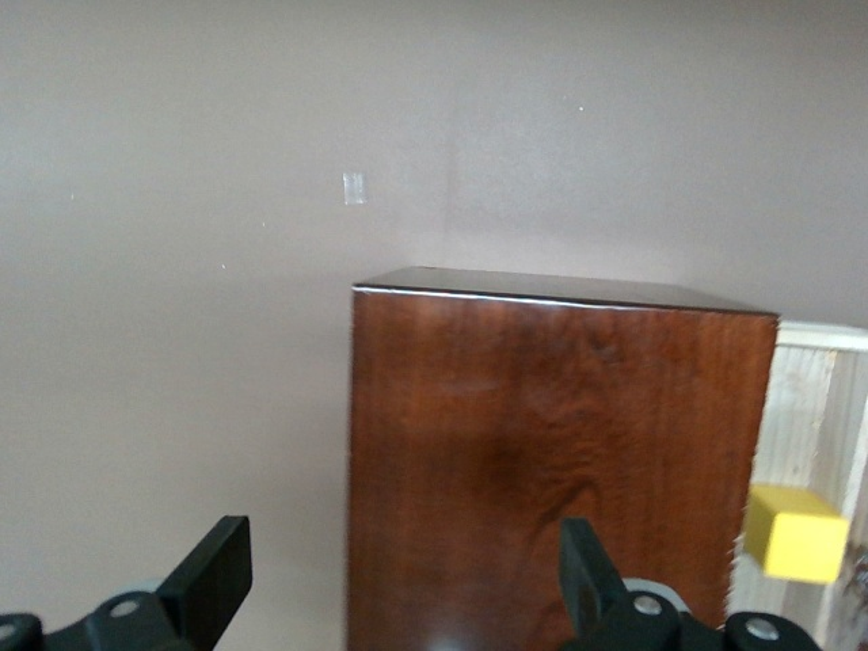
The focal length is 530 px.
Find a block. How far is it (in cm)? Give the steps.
Pixel: (794, 533)
Opposite edges: (786, 579), (803, 488)
Apparent size = √((803 − 786)² + (579 − 488)²) = 93 px
Physical size ≈ 6.9 cm
Depth = focal length × physical size / apparent size = 530 × 6.9 / 93 = 39.3 cm
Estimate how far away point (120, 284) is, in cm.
57.0
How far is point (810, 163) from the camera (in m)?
0.471
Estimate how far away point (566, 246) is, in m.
0.508
